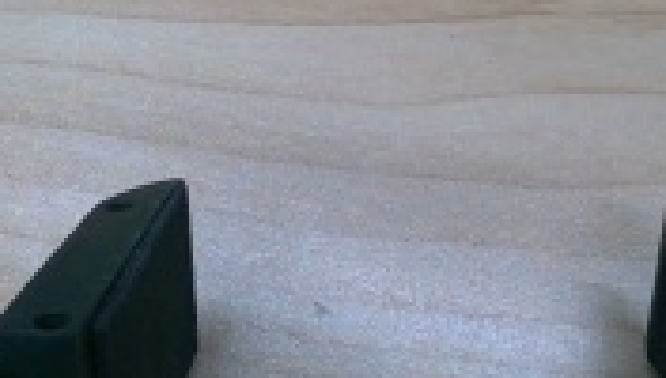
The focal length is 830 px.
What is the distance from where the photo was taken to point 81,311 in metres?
0.07

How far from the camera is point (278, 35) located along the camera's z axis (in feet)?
0.43

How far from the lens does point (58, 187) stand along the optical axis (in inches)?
4.63

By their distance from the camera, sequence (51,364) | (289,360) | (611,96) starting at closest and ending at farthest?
(51,364), (289,360), (611,96)

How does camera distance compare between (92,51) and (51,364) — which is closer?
(51,364)

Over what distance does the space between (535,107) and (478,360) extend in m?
0.04

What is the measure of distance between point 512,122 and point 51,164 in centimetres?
6.7

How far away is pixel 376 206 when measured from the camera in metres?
0.11

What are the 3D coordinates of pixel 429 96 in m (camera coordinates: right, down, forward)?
(0.015, -0.014, 0.124)

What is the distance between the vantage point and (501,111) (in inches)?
4.81

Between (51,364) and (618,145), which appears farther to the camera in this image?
(618,145)

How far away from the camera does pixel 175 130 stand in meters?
0.12

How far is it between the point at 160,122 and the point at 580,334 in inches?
2.62

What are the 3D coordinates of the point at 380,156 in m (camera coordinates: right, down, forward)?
(0.007, -0.005, 0.119)

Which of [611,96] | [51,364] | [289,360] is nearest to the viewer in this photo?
[51,364]

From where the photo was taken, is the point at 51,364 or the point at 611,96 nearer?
the point at 51,364

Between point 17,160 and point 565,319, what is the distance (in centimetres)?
8.0

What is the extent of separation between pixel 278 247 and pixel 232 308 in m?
0.01

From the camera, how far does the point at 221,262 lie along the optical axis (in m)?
0.11

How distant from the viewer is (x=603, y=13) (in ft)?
0.43

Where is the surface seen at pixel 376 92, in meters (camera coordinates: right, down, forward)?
(0.007, -0.015, 0.125)

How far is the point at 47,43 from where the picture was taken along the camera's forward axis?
0.432 feet

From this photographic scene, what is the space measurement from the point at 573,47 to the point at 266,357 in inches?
2.68
